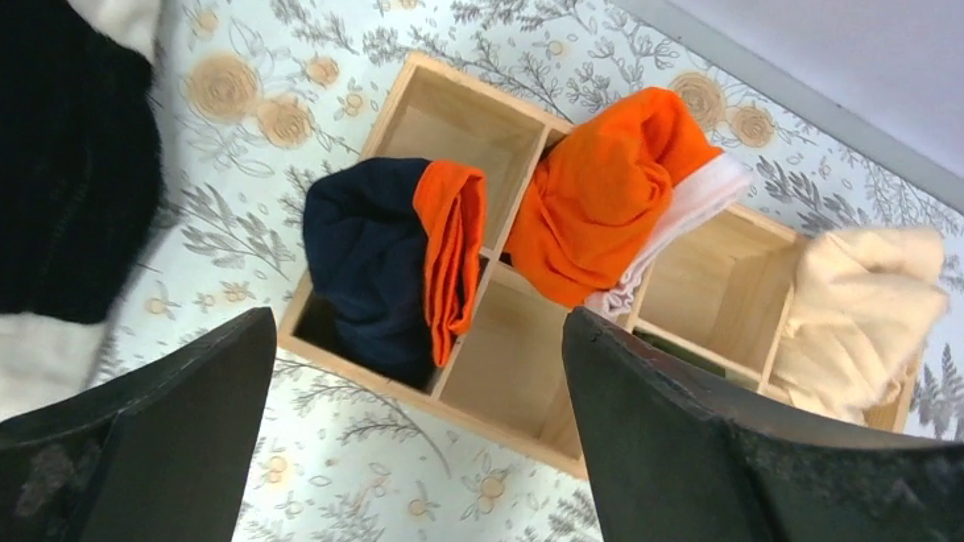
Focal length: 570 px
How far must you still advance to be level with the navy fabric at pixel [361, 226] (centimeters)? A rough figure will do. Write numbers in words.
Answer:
Eight centimetres
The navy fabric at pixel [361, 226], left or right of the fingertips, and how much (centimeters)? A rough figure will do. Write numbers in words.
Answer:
Left: two centimetres
